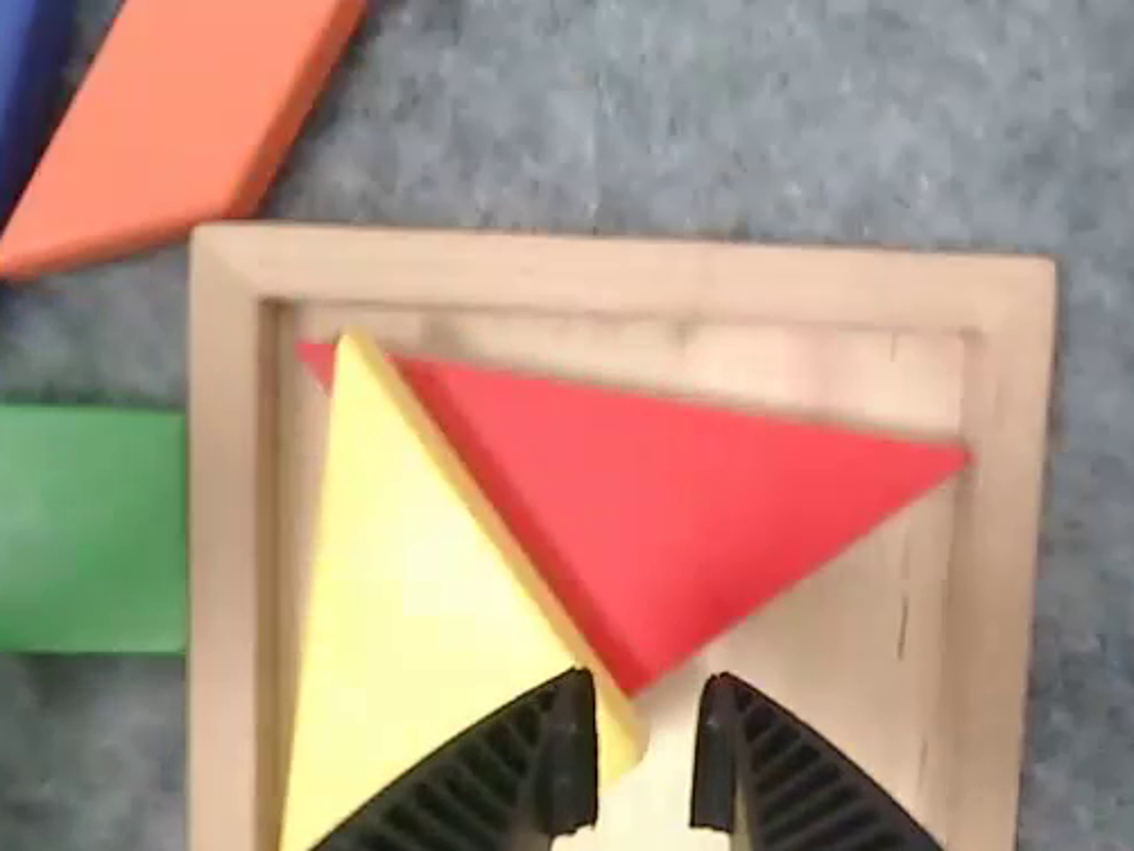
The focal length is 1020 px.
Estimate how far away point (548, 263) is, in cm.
14.2
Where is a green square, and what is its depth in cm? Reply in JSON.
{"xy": [59, 499], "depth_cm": 14.5}
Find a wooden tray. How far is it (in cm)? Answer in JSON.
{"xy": [899, 646], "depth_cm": 15.6}
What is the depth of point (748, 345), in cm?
14.9
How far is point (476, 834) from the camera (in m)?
0.096
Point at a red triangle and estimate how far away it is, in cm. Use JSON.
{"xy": [668, 514], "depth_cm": 14.5}
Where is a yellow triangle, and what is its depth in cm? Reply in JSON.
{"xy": [433, 623], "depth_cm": 14.2}
